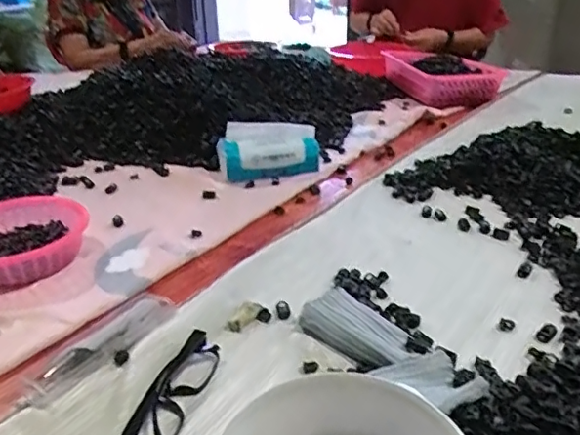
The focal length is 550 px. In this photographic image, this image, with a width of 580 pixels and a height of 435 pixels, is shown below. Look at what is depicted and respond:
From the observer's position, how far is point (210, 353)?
0.52m

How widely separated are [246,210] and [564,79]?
3.151 feet

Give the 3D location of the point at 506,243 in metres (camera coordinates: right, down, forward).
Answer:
(0.270, 0.032, 0.690)

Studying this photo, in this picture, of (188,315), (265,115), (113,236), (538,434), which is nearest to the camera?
(538,434)

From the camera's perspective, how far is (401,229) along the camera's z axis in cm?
73.2

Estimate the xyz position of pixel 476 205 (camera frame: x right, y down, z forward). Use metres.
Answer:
(0.266, -0.017, 0.789)

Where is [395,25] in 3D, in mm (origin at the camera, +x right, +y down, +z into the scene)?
(358, -649, 1873)

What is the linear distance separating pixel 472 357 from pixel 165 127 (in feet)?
2.50

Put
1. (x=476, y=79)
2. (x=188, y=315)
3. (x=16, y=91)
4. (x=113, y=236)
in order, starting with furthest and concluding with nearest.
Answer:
(x=16, y=91), (x=476, y=79), (x=113, y=236), (x=188, y=315)

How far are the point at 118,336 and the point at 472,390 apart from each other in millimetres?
325

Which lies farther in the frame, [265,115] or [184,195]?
[265,115]

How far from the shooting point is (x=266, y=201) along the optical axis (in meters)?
0.88

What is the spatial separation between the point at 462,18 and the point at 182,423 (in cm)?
183.1

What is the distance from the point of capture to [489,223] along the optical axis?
0.73 metres

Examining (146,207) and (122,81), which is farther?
(122,81)

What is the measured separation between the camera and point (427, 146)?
3.381ft

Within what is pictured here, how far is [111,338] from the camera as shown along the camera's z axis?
0.53m

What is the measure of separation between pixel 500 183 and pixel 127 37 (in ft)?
6.45

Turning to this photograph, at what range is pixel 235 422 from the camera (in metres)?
0.36

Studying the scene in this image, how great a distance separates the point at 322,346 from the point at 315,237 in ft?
0.70

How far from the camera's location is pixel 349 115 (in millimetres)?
1223

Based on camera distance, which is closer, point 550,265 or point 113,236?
point 550,265

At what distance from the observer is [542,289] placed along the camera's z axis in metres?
0.60
